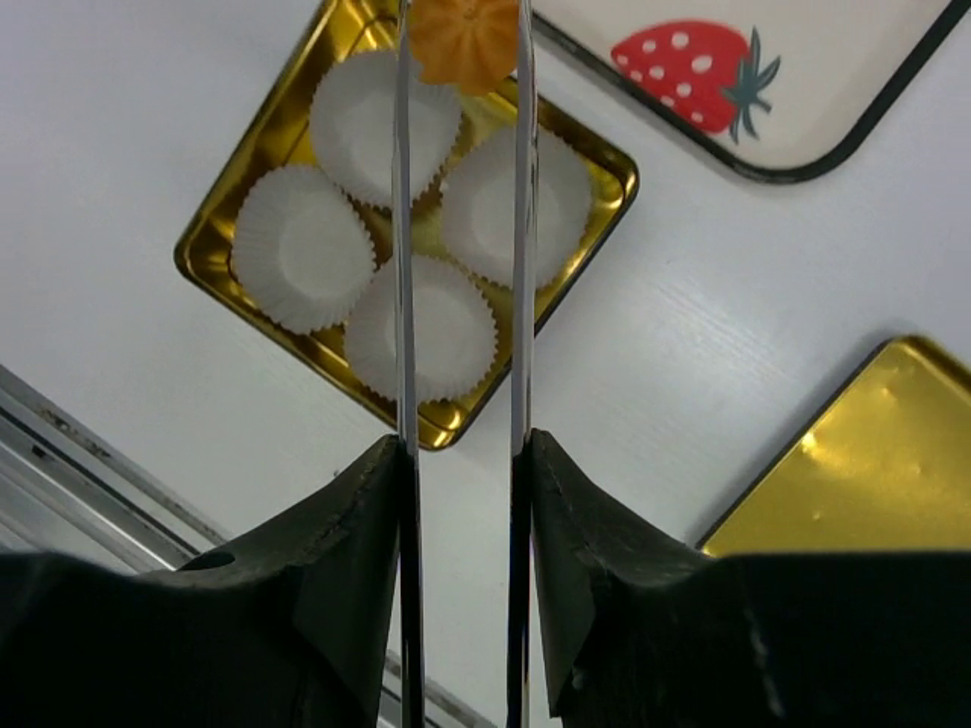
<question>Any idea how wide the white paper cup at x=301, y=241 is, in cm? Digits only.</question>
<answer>7.2</answer>
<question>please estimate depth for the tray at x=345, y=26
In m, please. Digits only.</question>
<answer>0.293</answer>
